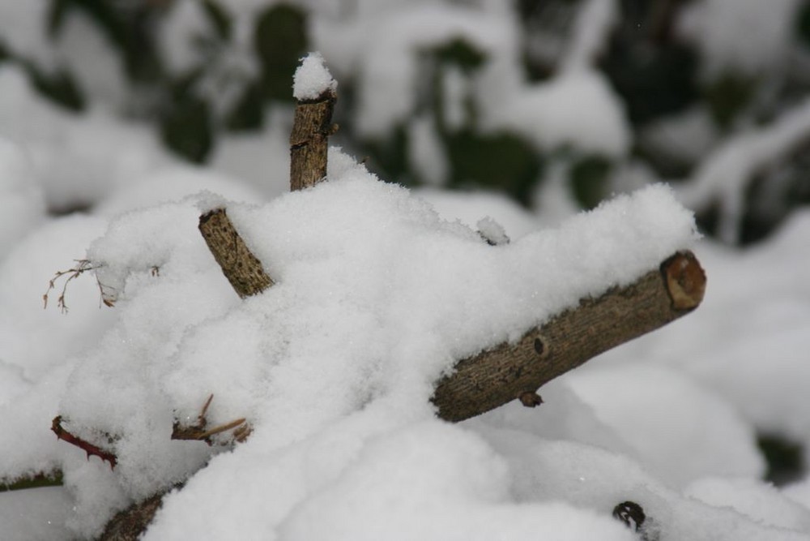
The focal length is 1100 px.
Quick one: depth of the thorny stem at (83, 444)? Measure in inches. 18.5
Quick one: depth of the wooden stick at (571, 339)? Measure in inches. 17.0
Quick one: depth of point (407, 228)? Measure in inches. 19.0
